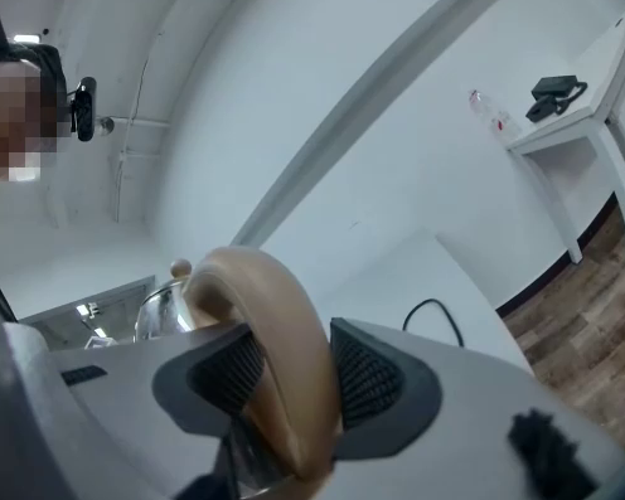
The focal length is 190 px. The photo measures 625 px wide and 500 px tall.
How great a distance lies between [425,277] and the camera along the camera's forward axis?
449mm

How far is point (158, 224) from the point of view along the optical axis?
2039 mm

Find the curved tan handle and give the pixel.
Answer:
(270, 355)

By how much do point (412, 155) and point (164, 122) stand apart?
2.327 meters

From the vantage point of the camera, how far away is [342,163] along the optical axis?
1.003 m

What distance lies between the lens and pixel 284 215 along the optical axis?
1285mm

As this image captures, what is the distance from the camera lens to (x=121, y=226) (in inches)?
78.18

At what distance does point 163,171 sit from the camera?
1.687 m

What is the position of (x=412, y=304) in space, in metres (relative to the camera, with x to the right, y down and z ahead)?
(0.216, 0.121, 0.391)

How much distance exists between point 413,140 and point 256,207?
1.002m

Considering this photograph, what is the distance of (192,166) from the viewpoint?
1405 mm

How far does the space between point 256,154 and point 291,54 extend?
0.660 metres

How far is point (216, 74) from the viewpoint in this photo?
102.4 centimetres

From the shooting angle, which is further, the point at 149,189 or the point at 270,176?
the point at 149,189

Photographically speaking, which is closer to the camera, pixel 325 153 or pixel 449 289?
pixel 449 289

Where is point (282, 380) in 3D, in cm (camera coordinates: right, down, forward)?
(-1.3, 6.5, 8.5)

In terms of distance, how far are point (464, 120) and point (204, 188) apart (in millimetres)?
1813

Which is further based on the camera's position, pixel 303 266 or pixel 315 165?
pixel 303 266
